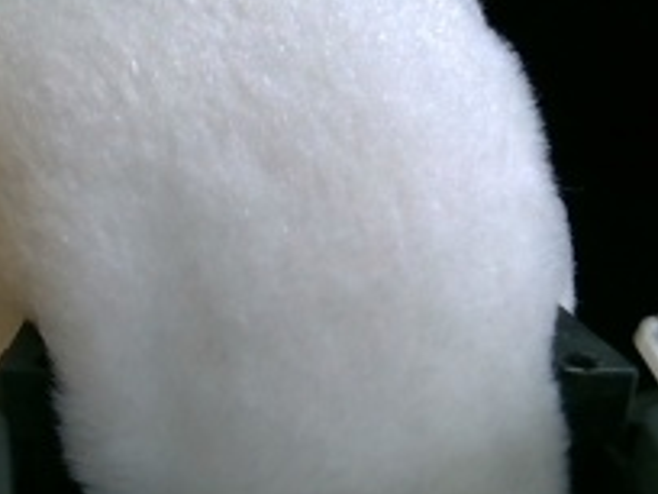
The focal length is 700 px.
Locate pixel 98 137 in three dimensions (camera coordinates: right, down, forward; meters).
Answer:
(-0.024, -0.012, 0.072)

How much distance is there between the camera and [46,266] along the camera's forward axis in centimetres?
7.3

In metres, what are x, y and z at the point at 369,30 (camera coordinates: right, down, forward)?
(0.004, -0.022, 0.077)

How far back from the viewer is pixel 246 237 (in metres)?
0.07

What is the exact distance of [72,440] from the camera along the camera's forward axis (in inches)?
2.90

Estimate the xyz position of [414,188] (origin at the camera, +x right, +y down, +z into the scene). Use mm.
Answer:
(8, -6, 74)

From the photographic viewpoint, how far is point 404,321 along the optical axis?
7.3 cm

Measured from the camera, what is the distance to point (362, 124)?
0.07 meters

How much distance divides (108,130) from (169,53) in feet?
0.03

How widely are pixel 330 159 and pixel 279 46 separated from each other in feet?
0.04

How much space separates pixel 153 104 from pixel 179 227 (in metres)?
0.01

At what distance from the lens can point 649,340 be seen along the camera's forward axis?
151mm

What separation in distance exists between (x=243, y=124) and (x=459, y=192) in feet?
0.08

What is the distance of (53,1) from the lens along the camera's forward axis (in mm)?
75

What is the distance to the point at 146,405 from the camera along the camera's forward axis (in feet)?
0.24

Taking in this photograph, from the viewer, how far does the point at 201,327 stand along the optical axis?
0.07 metres

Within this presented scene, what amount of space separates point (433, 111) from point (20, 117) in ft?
0.14

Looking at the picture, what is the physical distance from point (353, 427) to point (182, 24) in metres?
0.05
